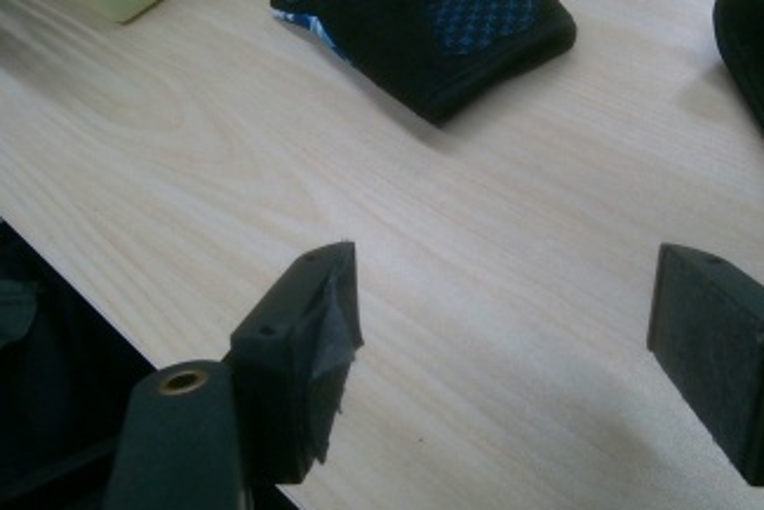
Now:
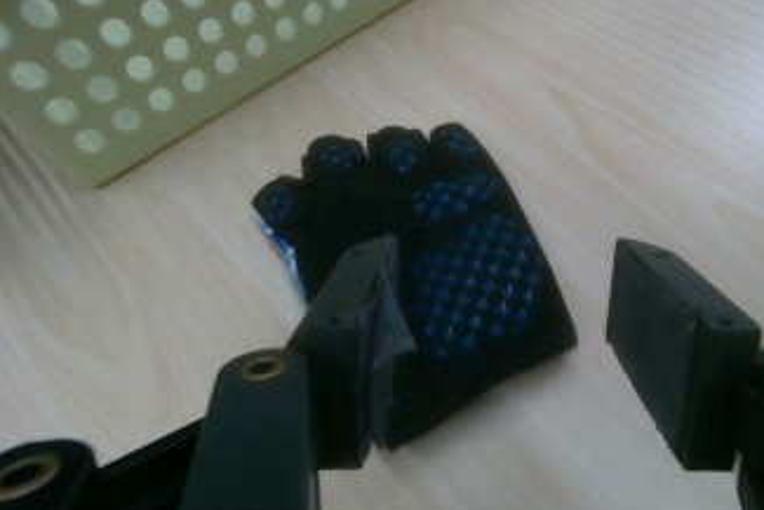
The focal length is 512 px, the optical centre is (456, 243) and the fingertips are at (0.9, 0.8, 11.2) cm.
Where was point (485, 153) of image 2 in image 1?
out of view
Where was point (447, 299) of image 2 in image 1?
[459, 21]
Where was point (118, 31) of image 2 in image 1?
out of view
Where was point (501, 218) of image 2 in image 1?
out of view
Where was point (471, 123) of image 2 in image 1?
out of view
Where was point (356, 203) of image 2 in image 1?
out of view
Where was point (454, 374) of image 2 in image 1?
[477, 63]
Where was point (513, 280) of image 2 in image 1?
out of view
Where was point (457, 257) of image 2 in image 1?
out of view
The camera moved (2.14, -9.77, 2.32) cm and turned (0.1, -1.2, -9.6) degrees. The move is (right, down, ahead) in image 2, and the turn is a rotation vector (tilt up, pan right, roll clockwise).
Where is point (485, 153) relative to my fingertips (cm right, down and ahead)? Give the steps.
Same point in image 1: out of view, so can't triangulate
Depth ≈ 19.7 cm
Right of the camera = (x − centre x) × depth ÷ focal length = (485 − 456) × 19.7 ÷ 512 = 1.1 cm
Down from the camera = (y − centre y) × depth ÷ focal length = (153 − 243) × 19.7 ÷ 512 = -3.5 cm
From the fingertips = (right, down, depth) − fingertips = (1.1, -3.5, 19.7) − (0.9, 0.8, 11.2) = (0.2, -4.3, 8.5) cm
Is that point where the fingertips would close? no
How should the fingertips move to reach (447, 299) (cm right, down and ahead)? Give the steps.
Same point in image 1: (459, 21)
Lens distortion: small
Corrected for the turn = (459, 21) rotated by (-0.1, 1.2, 9.6) degrees = (507, 26)
Disparity in y = 26 − 299 = -273 px
Pixels from centre = 26 − 243 = -217 px
Depth = (focal length × move down − pixels from centre × move ahead) ÷ disparity = (512 × (-9.77) − (-217) × 2.32) ÷ (-273) = (-5002.24 − (-503.44)) ÷ (-273) = -4498.8 ÷ (-273) = 16.5 cm
Right of the camera = (x − centre x) × depth ÷ focal length = (447 − 456) × 16.5 ÷ 512 = -0.3 cm
Down from the camera = (y − centre y) × depth ÷ focal length = (299 − 243) × 16.5 ÷ 512 = 1.8 cm
From the fingertips = (right, down, depth) − fingertips = (-0.3, 1.8, 16.5) − (0.9, 0.8, 11.2) = (-1.2, 1.0, 5.3) cm
Is that point where the fingertips would close? no
